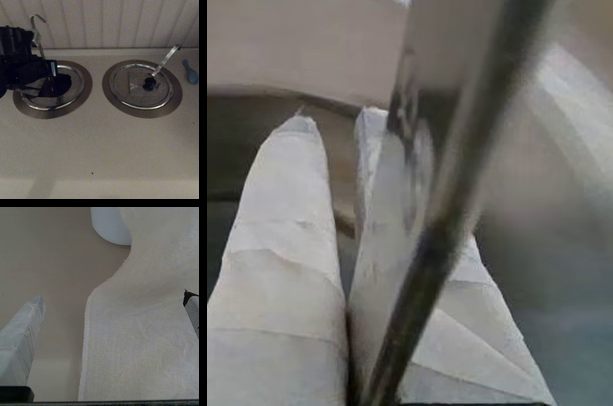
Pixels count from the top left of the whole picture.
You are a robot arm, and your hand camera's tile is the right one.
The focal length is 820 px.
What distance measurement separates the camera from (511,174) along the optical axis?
0.23 metres

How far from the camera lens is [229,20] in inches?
8.96

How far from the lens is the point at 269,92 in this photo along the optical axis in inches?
8.84

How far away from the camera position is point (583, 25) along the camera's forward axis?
0.25 meters
